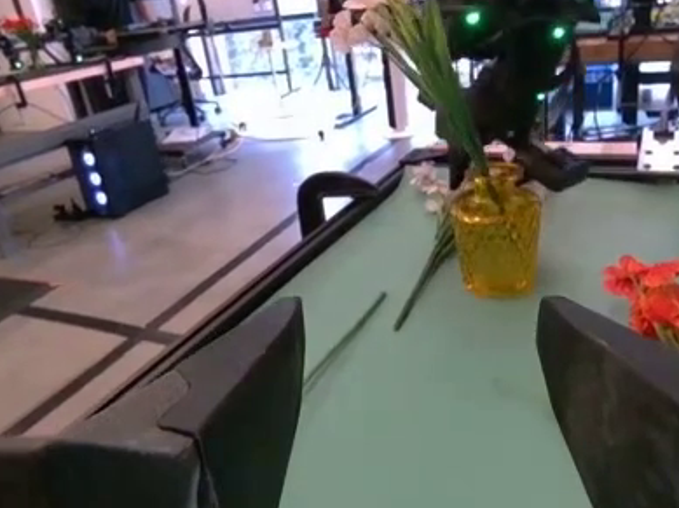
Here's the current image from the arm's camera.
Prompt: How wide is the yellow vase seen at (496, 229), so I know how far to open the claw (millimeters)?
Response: 67

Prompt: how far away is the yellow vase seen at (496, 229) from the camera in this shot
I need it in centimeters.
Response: 44.3

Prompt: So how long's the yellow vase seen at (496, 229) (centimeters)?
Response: 10.8

